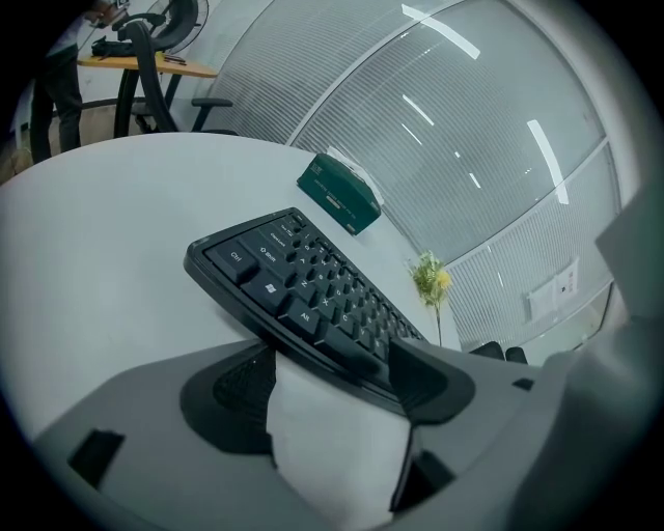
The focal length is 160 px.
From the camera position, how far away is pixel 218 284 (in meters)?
0.07

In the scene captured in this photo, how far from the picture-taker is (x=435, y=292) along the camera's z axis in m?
0.41

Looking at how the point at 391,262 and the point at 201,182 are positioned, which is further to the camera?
the point at 391,262

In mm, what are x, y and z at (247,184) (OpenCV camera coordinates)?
(-117, -111, 185)

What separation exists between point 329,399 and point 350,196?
29.2 cm

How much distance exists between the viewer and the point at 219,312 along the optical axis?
0.318 feet

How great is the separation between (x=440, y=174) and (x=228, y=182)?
2.605 ft

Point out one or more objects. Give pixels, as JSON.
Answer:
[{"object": "keyboard", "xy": [310, 291]}]

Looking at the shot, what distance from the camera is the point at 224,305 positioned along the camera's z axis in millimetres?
87

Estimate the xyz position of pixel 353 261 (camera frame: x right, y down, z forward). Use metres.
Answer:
(0.034, -0.005, 0.265)

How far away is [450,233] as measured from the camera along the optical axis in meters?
0.66

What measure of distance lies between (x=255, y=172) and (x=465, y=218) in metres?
0.85

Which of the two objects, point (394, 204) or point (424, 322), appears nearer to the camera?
point (424, 322)

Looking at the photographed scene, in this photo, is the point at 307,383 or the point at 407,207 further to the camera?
the point at 407,207

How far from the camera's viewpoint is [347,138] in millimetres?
633

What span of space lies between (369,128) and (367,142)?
0.233ft

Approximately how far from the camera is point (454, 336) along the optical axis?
0.53 metres

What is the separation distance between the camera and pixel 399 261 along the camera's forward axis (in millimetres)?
460
